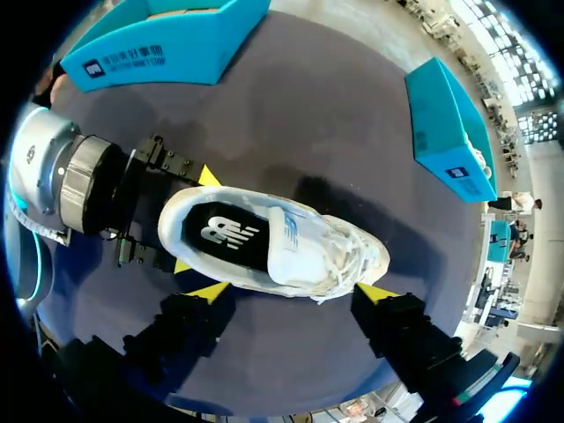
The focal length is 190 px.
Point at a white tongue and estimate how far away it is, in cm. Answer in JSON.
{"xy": [296, 250], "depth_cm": 13.7}
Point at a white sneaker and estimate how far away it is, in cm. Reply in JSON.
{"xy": [257, 241], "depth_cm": 20.0}
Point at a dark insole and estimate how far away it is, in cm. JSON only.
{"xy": [220, 229], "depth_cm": 18.5}
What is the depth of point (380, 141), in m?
0.304
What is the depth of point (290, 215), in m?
0.146
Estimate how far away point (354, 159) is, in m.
0.284
